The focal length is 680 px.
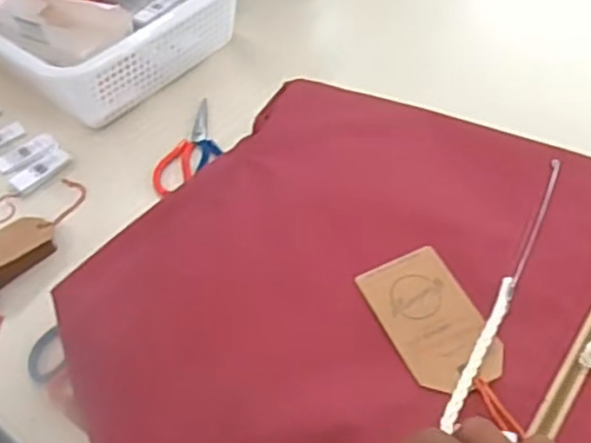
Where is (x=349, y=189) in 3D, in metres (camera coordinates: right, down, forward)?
(0.039, -0.023, 0.493)

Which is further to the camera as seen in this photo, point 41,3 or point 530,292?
point 41,3

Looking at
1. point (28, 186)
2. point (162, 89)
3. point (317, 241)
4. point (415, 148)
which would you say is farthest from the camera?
point (162, 89)

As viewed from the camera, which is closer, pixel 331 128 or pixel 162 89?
pixel 331 128

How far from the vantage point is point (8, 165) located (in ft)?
2.96

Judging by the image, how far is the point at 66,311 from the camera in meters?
0.47

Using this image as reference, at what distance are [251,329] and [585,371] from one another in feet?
0.65

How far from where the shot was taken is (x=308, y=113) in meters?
0.55

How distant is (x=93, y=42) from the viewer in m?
0.94

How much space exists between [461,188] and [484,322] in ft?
0.36

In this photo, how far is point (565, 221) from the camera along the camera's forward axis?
1.530 ft

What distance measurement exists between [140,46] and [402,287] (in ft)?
2.02

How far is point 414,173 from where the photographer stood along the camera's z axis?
1.649 ft

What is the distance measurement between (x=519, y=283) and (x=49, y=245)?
0.56 m

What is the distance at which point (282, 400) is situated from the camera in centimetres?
38.8

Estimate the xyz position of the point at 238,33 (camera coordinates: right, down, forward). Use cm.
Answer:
(-9.1, -29.9, 107.6)

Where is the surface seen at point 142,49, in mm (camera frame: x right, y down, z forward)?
(-210, -236, 921)

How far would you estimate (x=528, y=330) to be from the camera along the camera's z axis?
419 millimetres

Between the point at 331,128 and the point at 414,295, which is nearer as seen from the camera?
the point at 414,295

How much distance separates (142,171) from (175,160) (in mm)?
50

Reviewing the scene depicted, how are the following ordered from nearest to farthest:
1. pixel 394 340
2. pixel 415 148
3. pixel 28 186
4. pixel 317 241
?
pixel 394 340 < pixel 317 241 < pixel 415 148 < pixel 28 186

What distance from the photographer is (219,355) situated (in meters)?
0.40

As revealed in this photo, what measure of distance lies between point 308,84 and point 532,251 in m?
0.25
